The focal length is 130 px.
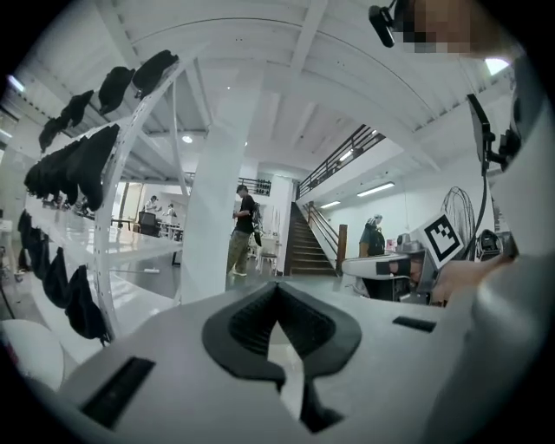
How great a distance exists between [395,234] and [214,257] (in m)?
4.052

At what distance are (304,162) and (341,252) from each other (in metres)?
5.360

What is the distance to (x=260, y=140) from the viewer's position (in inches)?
238.44

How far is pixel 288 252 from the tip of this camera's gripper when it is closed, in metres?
2.708

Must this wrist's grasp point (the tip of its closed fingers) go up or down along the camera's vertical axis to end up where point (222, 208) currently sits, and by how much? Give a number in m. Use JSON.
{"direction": "up", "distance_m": 0.115}

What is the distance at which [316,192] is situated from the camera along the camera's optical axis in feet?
15.906

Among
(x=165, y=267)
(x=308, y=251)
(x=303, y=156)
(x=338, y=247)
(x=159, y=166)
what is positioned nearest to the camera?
(x=159, y=166)

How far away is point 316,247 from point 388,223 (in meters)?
2.177

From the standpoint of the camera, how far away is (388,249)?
282.0 cm

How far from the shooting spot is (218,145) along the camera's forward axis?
0.700 meters

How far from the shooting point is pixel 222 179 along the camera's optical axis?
696 mm

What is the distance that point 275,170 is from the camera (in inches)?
263.64

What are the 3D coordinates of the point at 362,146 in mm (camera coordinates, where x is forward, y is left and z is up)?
(2605, -2147, 1790)

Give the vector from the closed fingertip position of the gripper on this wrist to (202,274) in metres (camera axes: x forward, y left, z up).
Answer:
(0.526, 0.411, -0.251)

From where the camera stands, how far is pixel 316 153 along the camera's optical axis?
22.244 ft

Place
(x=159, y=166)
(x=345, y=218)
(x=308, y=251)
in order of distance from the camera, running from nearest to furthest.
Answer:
(x=159, y=166) < (x=308, y=251) < (x=345, y=218)

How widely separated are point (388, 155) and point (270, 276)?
315.7 cm

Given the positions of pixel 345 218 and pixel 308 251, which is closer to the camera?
pixel 308 251

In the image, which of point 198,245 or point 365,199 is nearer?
point 198,245

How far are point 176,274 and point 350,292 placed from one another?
115.53 inches

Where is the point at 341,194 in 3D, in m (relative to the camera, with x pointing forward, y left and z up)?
(4.567, -2.480, 0.946)

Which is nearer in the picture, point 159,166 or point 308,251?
point 159,166

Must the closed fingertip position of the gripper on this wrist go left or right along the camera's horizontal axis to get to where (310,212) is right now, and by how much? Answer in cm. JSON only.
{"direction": "right", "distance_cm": 139.8}

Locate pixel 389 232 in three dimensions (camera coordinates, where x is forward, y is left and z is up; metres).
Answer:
(2.884, -3.123, -0.361)

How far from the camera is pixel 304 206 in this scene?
227.67 inches

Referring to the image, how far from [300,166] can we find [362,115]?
5660 mm

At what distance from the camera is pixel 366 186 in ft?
11.423
